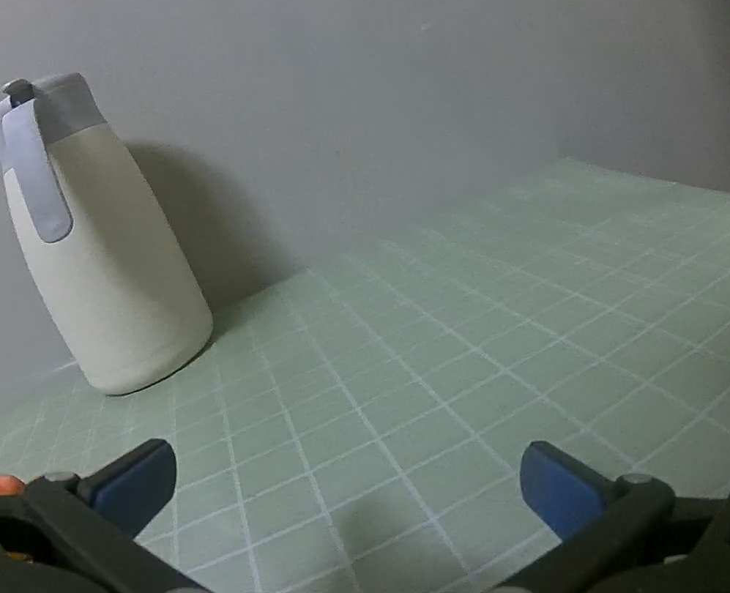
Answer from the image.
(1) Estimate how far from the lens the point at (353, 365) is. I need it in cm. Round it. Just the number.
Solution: 33
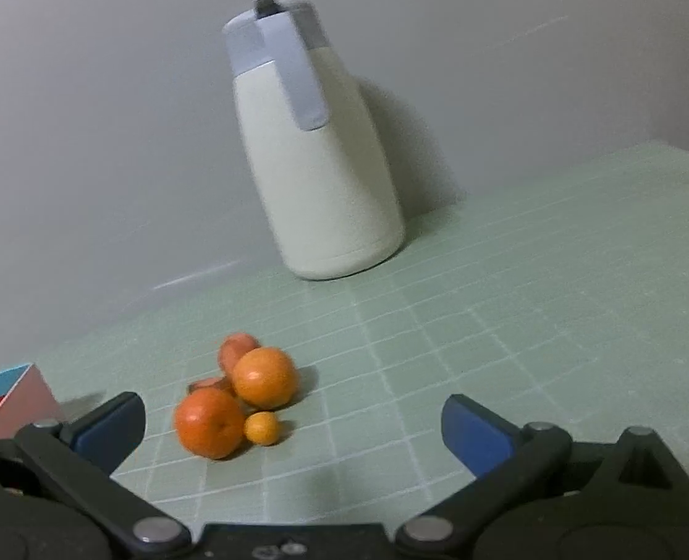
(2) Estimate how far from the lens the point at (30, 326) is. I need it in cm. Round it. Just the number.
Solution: 55
